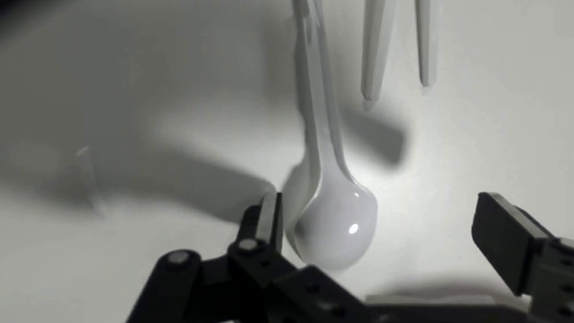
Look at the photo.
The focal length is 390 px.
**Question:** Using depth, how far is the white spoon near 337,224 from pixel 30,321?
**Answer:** 12.3 cm

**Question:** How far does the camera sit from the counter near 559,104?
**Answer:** 18.9 cm

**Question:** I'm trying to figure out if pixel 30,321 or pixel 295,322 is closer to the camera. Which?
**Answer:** Pixel 295,322

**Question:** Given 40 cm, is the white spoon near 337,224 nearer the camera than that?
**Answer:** Yes

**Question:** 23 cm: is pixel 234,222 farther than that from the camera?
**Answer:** No

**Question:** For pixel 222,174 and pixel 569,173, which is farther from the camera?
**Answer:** Pixel 569,173

